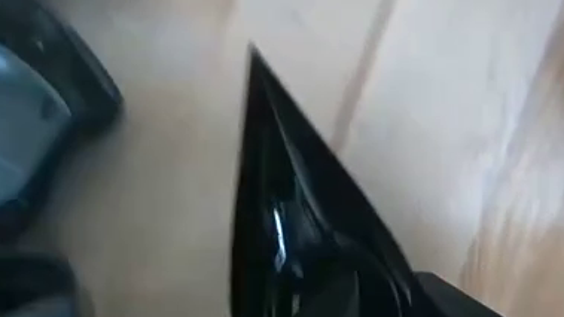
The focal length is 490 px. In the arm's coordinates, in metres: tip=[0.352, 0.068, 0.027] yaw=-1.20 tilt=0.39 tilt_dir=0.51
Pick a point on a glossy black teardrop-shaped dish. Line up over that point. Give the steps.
Glossy black teardrop-shaped dish: pixel (311, 232)
Where the gripper would land: (383, 279)
Gap right in the image ≈ -0.018 m
Gap up in the image ≈ 0.011 m
Image right, in the arm's axes = (cos(yaw), sin(yaw)) = (cos(-1.20), sin(-1.20)) = (0.362, -0.932)
Image up, in the arm's axes = (-sin(yaw), cos(yaw)) = (0.932, 0.362)
Move = gap right × image right + gap up × image up = -0.018 × (0.362, -0.932) + 0.011 × (0.932, 0.362) = (0.004, 0.021) m
Target = tip + move = (0.352, 0.068) + (0.004, 0.021) = (0.356, 0.089) m
Distance to move = √(0.004² + 0.021²) = 0.021 m
Lined up already (within 0.02 m)? 0.021 ≥ 0.02, so no
